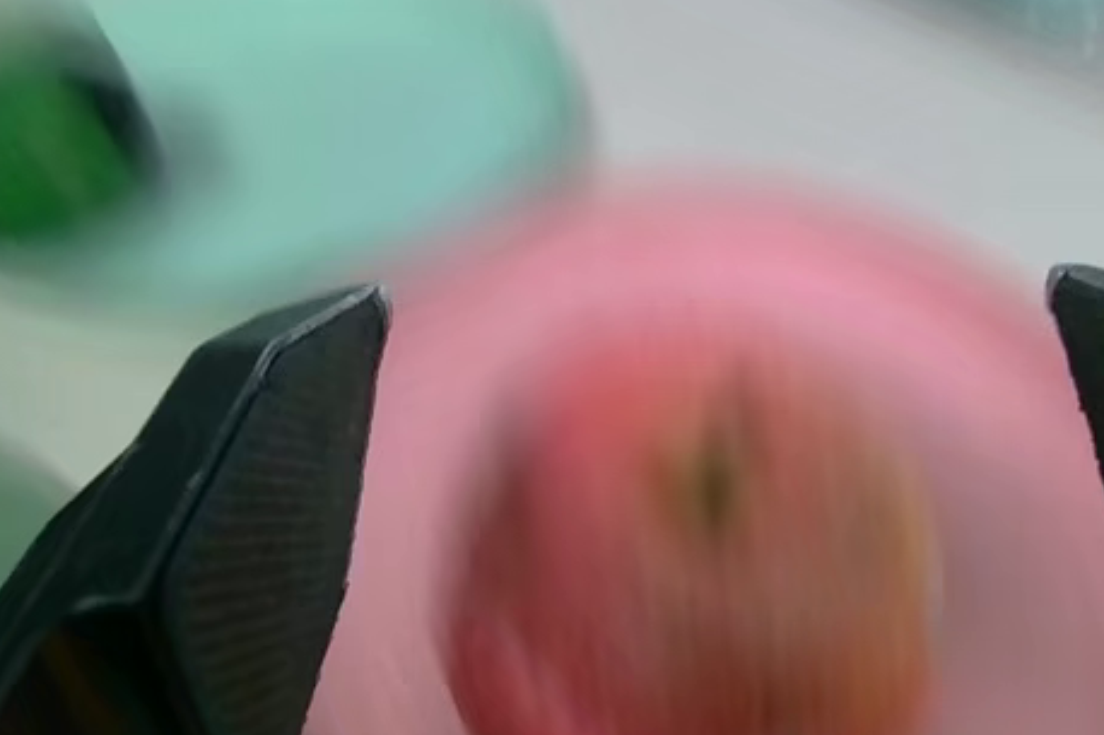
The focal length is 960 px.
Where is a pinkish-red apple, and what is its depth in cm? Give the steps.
Pixel: (690, 615)
Edge pixels: (459, 579), (934, 579)
Size in pixels = 934 - 459 = 475 px
True size ≈ 8.9 cm
Depth = focal length * true size / size in pixels = 960 * 8.9 / 475 = 18.0 cm
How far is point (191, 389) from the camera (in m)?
0.072
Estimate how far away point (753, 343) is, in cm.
23.3
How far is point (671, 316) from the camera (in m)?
0.237
